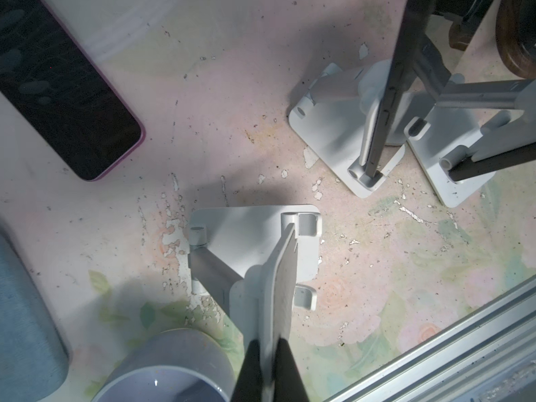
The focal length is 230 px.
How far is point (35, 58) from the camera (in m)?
0.184
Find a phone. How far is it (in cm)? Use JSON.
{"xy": [5, 29], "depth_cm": 17.9}
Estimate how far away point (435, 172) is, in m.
0.234
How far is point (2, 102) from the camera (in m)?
0.194
